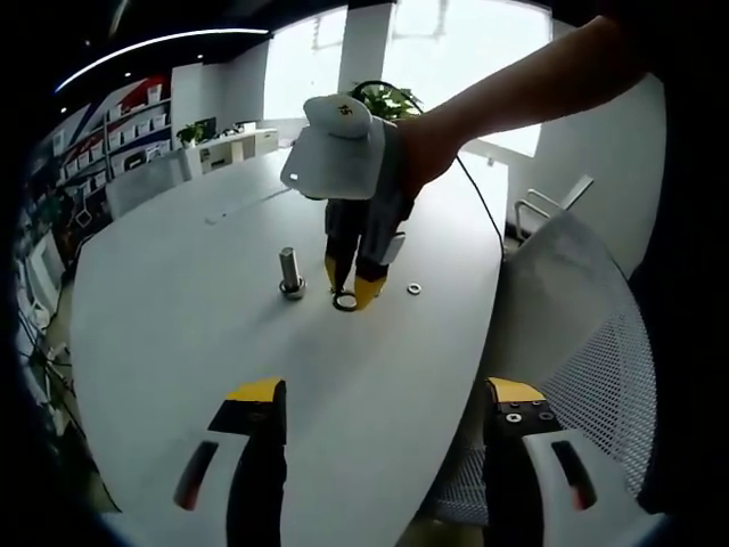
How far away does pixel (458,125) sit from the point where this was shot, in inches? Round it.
It's about 7 in away.
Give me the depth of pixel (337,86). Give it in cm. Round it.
It's 209 cm away.
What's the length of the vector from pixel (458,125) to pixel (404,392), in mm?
Just about 250 mm.
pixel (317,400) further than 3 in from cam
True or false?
true
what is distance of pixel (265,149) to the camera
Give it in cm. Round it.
Looks like 237 cm.
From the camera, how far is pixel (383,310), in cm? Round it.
It's roughly 30 cm from the lens.
